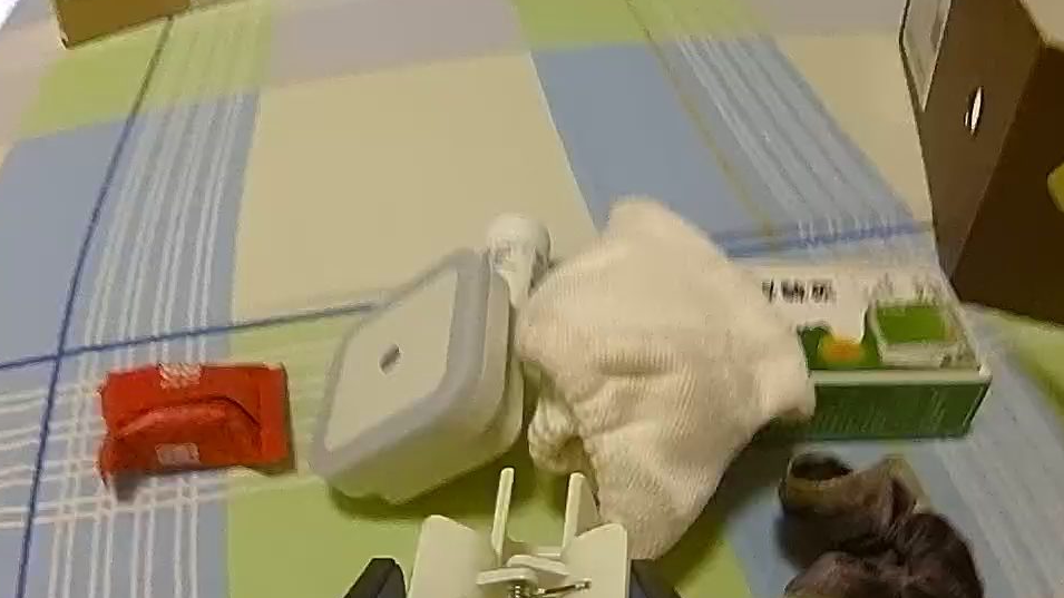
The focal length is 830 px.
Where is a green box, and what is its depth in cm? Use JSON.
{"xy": [884, 368], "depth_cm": 24.4}
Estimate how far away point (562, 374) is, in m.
0.20
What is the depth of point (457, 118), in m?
0.39
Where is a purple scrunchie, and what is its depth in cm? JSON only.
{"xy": [884, 560], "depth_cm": 19.6}
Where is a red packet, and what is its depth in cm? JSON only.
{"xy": [192, 420], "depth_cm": 24.7}
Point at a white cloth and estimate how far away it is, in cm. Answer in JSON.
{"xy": [652, 359], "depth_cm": 20.1}
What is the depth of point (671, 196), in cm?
34.7
